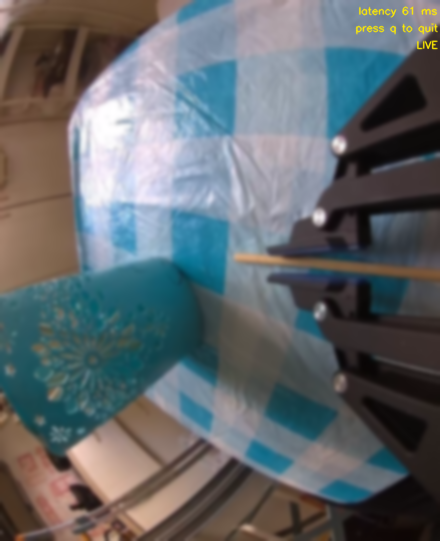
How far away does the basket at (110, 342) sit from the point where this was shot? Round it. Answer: Maybe 13 cm.
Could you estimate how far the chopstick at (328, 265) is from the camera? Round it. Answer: The camera is 11 cm from the chopstick at (328, 265).
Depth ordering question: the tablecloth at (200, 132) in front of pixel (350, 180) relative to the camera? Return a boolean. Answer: False
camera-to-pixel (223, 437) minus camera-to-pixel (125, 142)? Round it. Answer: Approximately 5 cm.
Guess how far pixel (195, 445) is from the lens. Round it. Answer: Close to 52 cm.
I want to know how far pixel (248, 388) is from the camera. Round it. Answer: Maybe 19 cm.
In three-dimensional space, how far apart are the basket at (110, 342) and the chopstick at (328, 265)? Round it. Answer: Best guess: 13 cm.
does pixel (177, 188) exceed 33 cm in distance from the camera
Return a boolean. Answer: False
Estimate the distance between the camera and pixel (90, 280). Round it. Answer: Estimated at 15 cm.
